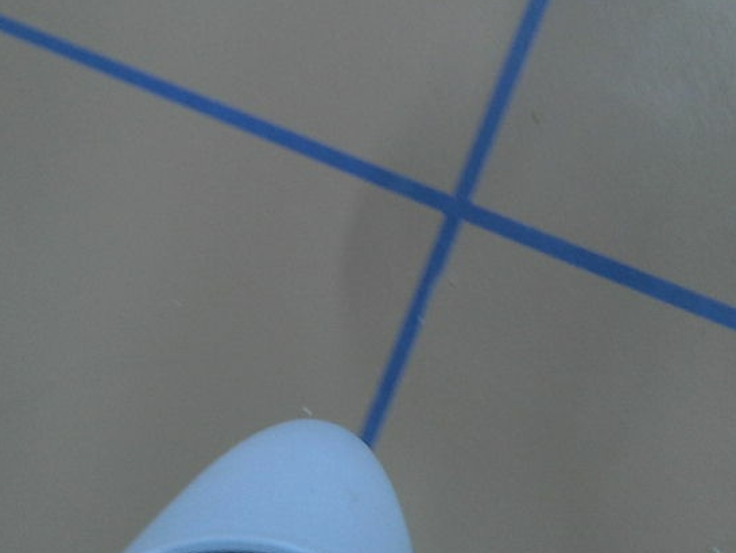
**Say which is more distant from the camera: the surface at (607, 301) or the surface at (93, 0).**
surface at (93, 0)

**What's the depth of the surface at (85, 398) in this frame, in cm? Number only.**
39.6

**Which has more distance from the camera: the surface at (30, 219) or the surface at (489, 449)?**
surface at (30, 219)

